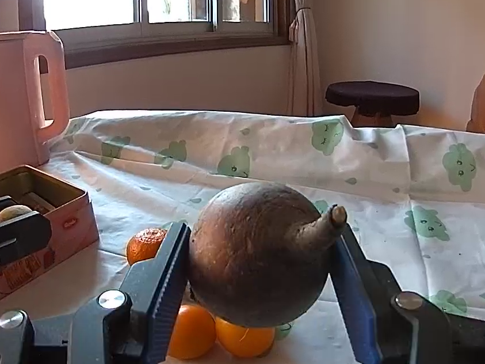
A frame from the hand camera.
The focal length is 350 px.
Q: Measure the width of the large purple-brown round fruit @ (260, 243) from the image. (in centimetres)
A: Roughly 4.3 centimetres
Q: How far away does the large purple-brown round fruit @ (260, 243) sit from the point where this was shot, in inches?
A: Roughly 3.7 inches
